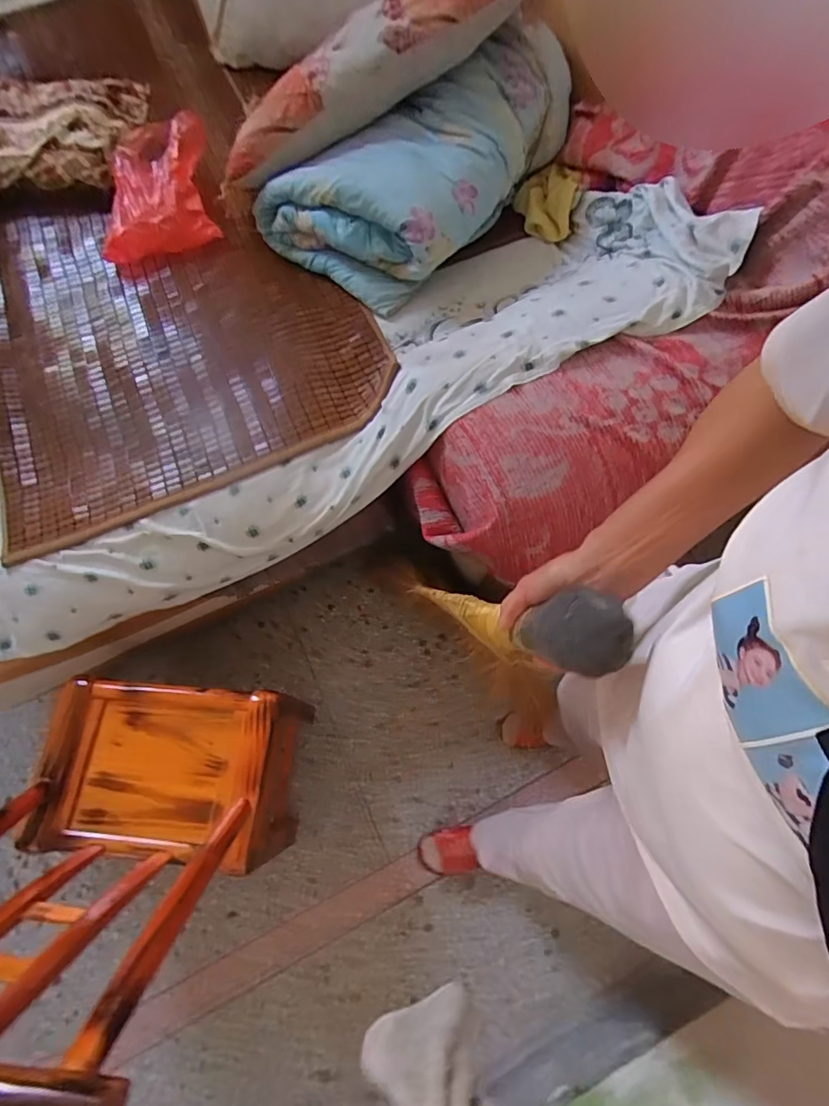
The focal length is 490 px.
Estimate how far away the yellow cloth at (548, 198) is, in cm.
106.9
